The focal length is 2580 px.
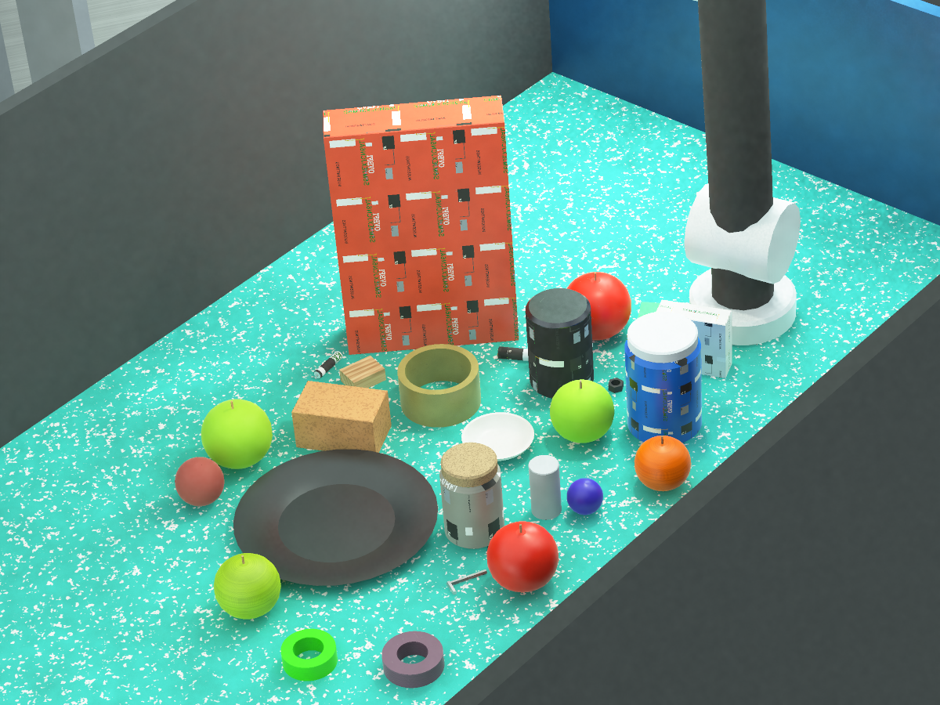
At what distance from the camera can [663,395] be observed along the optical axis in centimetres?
282.5

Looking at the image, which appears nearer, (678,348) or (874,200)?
(678,348)

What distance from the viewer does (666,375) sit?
2808 mm

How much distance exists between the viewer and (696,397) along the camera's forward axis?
2851mm

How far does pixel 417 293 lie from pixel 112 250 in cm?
35.6

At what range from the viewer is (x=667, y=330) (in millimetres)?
2824

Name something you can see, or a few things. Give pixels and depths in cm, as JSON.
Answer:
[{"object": "jar", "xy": [663, 377], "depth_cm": 280.9}]

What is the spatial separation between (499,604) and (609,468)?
24.4cm

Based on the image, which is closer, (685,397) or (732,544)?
(732,544)

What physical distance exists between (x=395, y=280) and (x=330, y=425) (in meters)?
0.21

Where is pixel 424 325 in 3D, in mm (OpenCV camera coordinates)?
(-54, -32, 3025)

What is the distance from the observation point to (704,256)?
297.3 cm

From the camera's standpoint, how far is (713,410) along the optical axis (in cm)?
292.1

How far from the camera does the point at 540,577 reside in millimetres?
2672

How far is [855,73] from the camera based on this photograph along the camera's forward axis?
10.305 ft

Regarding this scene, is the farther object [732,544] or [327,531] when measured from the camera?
[327,531]

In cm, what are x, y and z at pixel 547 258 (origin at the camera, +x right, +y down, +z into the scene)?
(9.5, -11.5, 317.3)

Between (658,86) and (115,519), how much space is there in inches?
39.22
